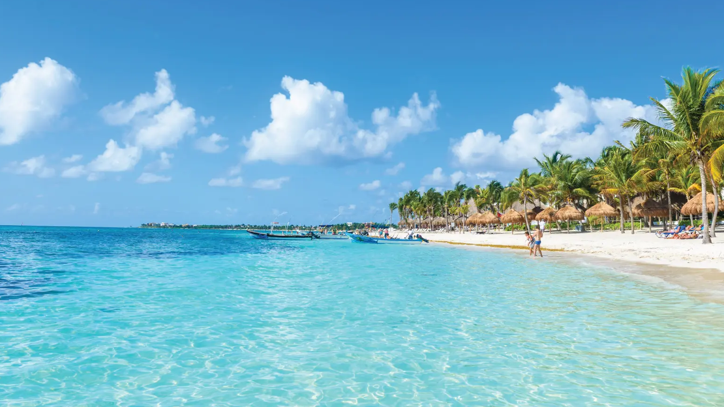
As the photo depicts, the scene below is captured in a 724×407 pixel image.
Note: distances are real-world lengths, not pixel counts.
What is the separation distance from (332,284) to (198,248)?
32720 mm

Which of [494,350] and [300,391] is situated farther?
[494,350]

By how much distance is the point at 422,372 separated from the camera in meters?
5.36

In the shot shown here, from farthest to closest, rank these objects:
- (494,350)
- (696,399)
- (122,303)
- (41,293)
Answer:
1. (41,293)
2. (122,303)
3. (494,350)
4. (696,399)

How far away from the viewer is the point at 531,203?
2305 inches

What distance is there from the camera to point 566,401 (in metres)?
4.20

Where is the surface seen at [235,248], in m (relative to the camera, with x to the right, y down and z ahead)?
(-11.31, 4.20, 43.84)

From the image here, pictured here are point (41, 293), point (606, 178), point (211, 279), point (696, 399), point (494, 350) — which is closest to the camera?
point (696, 399)

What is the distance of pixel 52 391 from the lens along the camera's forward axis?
17.2ft

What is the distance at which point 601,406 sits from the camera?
402 centimetres

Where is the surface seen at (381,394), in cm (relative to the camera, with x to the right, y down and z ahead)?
(20, 196, 473)

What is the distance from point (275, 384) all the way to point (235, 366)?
97 cm

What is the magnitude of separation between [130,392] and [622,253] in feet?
71.1

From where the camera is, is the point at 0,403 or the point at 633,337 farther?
the point at 633,337

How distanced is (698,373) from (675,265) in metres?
12.9

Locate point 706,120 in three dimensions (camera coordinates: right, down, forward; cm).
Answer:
(1535, -370, 1995)

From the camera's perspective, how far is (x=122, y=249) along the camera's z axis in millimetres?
41798

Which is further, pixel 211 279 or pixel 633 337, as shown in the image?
pixel 211 279

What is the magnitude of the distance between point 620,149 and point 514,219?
12765 millimetres

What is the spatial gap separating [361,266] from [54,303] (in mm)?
11646

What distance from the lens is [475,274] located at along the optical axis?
1582cm

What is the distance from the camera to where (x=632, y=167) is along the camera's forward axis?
3932 centimetres

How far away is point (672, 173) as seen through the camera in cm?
3776
